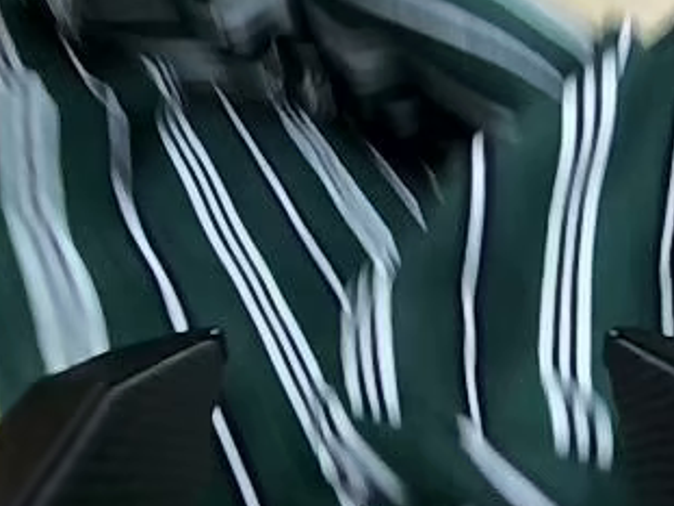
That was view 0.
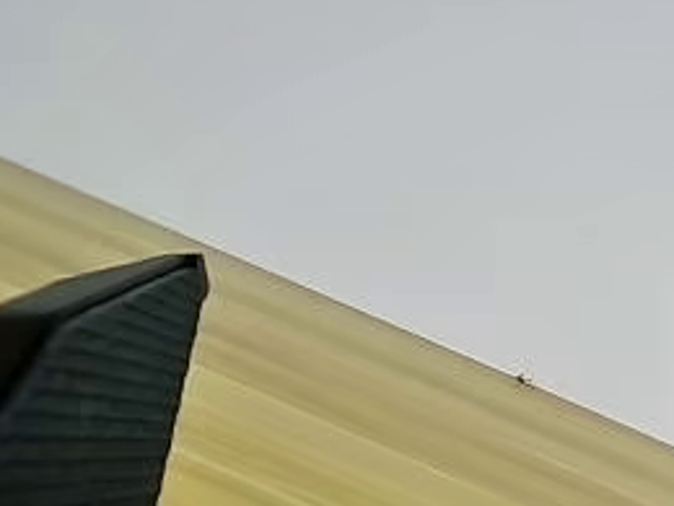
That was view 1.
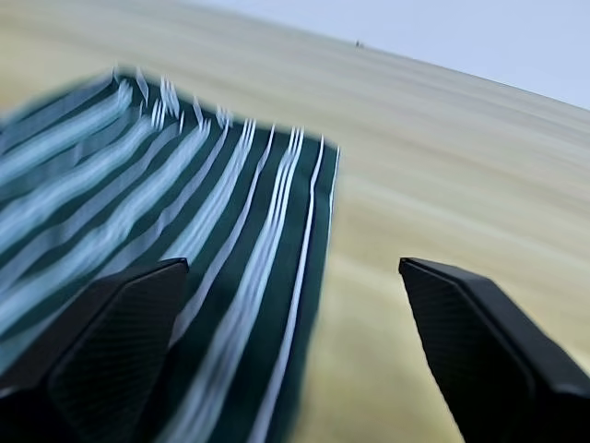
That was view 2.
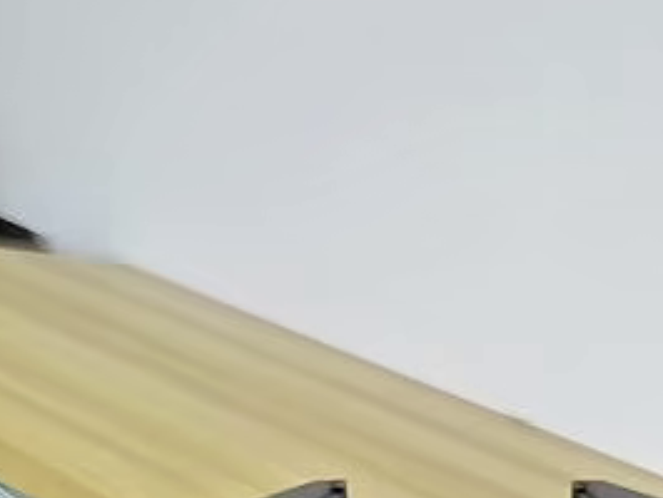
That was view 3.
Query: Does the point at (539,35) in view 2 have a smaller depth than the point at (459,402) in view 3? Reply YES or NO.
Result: YES
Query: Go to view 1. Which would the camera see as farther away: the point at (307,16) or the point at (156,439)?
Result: The point at (307,16)
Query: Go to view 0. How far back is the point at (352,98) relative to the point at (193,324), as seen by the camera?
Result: About 2.5 inches
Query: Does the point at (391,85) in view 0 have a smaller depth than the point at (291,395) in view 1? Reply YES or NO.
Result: YES
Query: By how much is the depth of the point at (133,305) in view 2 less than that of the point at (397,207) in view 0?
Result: 5.9 inches
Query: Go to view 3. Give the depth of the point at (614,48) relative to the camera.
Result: About 24.7 inches
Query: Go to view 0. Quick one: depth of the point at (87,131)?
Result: About 8.5 inches
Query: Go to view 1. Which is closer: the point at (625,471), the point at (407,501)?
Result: The point at (407,501)
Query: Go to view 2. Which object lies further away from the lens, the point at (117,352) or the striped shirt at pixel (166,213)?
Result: The striped shirt at pixel (166,213)
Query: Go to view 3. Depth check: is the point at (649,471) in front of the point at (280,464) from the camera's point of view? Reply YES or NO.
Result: NO
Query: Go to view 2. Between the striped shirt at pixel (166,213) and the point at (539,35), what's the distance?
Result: About 22.6 inches
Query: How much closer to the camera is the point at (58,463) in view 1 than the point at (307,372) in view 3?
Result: 24.9 inches
